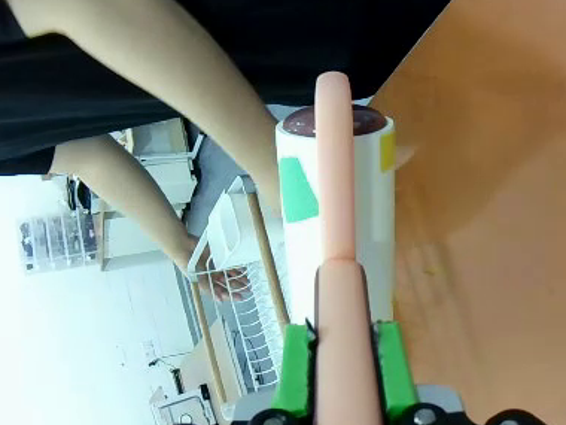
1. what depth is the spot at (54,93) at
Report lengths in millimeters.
548 millimeters.
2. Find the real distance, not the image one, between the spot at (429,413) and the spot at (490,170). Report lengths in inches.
16.3 inches.
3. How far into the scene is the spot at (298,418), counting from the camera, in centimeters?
11.3 centimeters.
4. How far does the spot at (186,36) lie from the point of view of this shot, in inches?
19.8 inches.
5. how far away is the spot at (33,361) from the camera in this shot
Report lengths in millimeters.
4806 millimeters.
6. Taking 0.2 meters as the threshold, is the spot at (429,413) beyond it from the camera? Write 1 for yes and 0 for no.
0
